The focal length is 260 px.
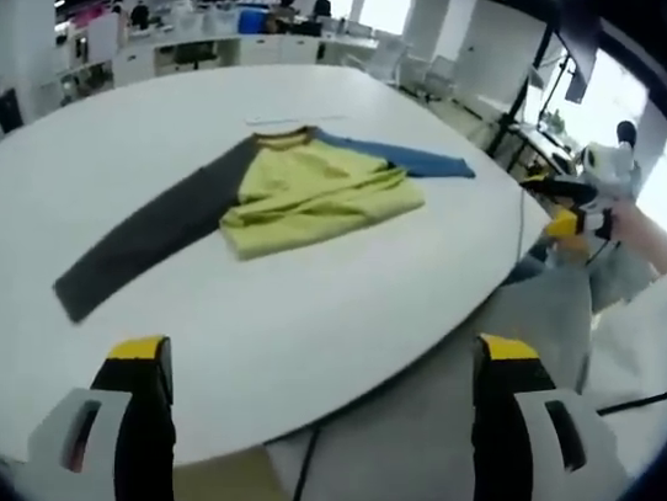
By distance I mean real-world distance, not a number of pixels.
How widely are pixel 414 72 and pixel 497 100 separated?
194.4cm

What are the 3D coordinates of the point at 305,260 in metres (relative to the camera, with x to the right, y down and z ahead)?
(-0.036, 0.013, 0.343)

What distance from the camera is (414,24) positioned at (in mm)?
3057

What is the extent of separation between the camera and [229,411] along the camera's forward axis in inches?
8.20

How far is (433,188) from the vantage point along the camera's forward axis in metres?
0.525

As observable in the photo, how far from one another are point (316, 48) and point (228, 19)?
37.64 inches

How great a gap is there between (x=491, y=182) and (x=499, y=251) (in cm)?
29.4

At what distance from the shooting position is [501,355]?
3.38 inches

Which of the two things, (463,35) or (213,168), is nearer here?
(213,168)

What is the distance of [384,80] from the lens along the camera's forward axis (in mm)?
2190

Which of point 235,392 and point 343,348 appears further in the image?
point 343,348

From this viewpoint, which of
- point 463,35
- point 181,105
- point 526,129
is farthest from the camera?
point 463,35

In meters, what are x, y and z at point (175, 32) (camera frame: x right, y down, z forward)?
(-1.313, -1.798, 1.289)

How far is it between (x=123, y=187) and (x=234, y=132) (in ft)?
0.896

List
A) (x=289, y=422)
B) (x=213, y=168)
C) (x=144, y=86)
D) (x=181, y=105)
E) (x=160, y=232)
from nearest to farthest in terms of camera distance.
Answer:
(x=289, y=422)
(x=160, y=232)
(x=213, y=168)
(x=181, y=105)
(x=144, y=86)

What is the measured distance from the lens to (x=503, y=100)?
331.6cm

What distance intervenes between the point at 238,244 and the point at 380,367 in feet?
0.764

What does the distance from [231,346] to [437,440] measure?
0.257 meters

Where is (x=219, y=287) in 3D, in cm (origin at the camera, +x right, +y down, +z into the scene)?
(-13.5, 4.6, 29.0)

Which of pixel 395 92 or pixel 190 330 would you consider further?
pixel 395 92

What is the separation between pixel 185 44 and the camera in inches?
76.77

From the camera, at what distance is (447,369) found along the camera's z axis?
302 millimetres

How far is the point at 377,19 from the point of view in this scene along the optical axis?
400.0cm
